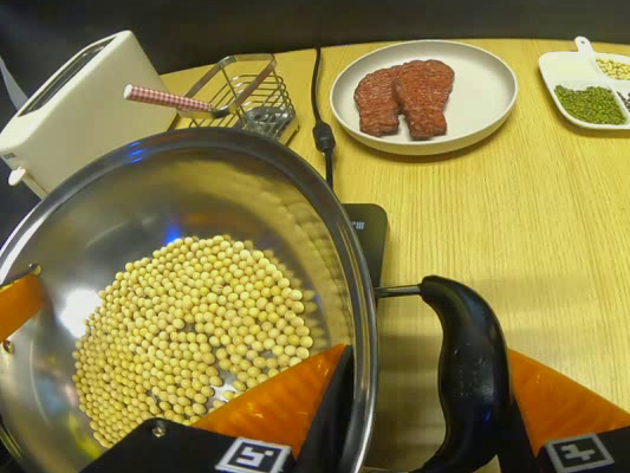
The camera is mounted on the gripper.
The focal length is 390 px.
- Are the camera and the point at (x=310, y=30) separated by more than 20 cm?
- Yes
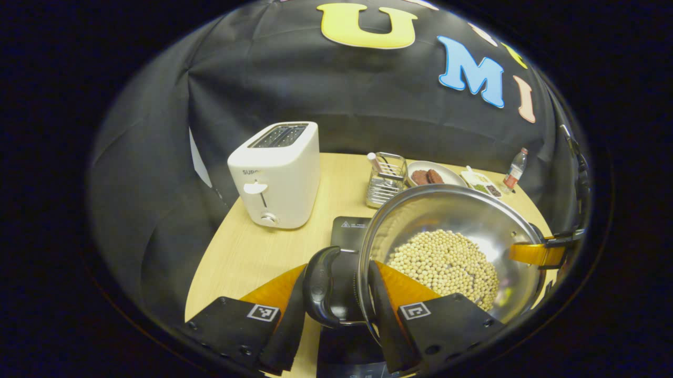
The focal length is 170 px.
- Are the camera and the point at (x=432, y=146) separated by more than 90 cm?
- No
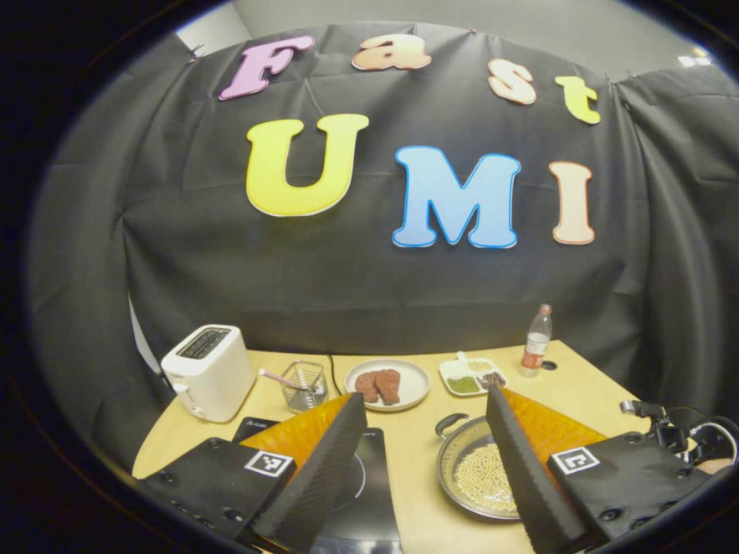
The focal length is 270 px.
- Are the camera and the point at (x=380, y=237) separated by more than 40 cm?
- Yes
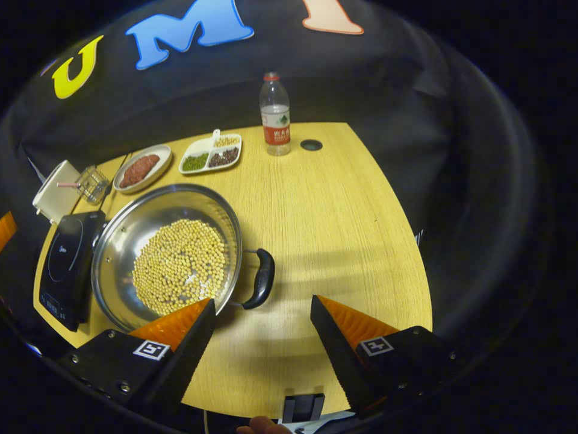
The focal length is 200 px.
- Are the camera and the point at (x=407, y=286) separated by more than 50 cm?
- No
